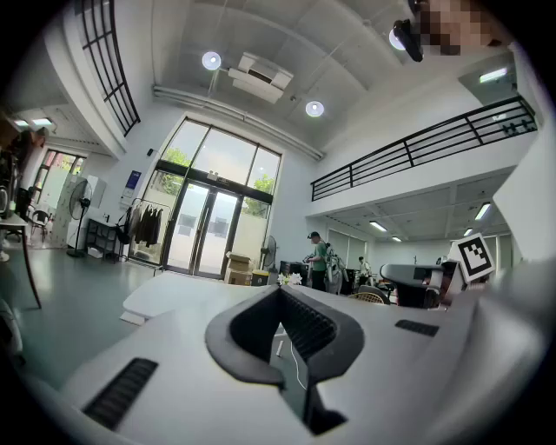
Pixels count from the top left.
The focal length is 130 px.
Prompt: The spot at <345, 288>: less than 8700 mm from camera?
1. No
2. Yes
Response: 2. Yes

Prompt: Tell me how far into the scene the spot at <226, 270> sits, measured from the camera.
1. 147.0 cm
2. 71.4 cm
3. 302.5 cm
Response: 3. 302.5 cm

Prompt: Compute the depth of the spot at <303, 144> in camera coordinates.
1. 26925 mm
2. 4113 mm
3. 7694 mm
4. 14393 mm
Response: 2. 4113 mm

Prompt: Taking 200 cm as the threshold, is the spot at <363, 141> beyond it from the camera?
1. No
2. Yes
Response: 2. Yes

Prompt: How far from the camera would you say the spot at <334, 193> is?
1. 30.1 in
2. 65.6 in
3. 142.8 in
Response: 3. 142.8 in

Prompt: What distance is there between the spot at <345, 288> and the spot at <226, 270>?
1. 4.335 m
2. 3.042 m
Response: 1. 4.335 m

